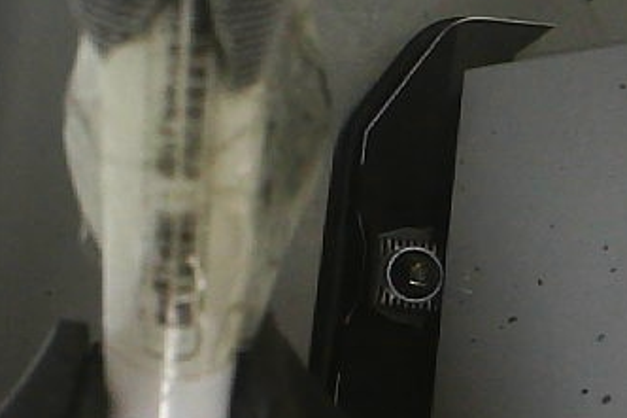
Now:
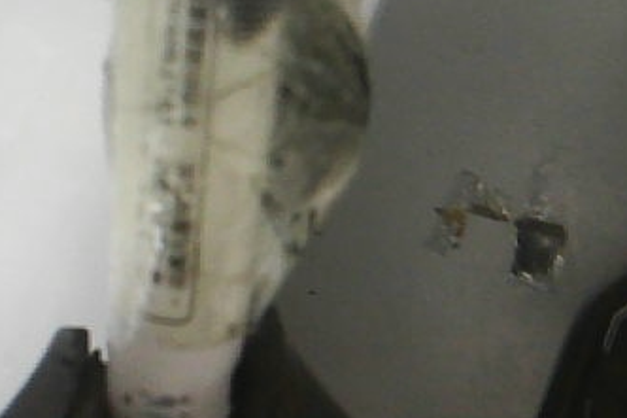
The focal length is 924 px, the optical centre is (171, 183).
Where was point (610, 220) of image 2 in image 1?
[347, 42]
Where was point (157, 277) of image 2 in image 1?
moved
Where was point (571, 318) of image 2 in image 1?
[333, 142]
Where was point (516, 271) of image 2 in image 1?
hidden
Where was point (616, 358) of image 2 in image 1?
[373, 167]
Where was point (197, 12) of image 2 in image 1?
moved
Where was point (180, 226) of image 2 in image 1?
moved
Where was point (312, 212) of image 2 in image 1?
moved
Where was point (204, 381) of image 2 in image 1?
moved
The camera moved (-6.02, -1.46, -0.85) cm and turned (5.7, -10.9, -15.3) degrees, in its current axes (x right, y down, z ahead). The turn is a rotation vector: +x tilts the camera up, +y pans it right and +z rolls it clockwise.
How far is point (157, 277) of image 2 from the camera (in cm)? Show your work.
Match in image 1: it moved, so can't triangulate
Depth ≈ 9.3 cm
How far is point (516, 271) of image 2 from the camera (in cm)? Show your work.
Match in image 1: hidden, so can't triangulate
Depth ≈ 101.1 cm
